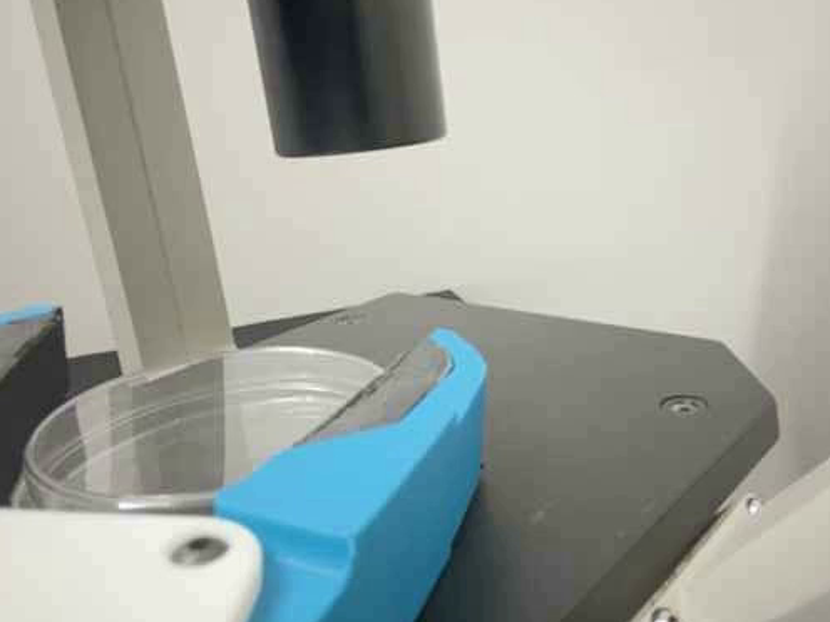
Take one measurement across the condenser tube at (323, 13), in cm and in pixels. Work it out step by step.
Actual size ≈ 4.2 cm
Opposite edges: (253, 22), (429, 2)
Size in the image = √((429 − 253)² + (22 − 2)²) = 177 px
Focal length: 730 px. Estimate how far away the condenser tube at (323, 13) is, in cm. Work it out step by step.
Distance from the camera = focal length × actual size ÷ size in the image = 730 × 4.2 ÷ 177 = 17.3 cm
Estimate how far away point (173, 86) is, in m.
0.280
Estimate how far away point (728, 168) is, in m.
0.620
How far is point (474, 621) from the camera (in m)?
0.115
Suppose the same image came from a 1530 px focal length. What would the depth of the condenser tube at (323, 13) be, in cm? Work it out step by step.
Distance from the camera = focal length × actual size ÷ size in the image = 1530 × 4.2 ÷ 177 = 36.3 cm
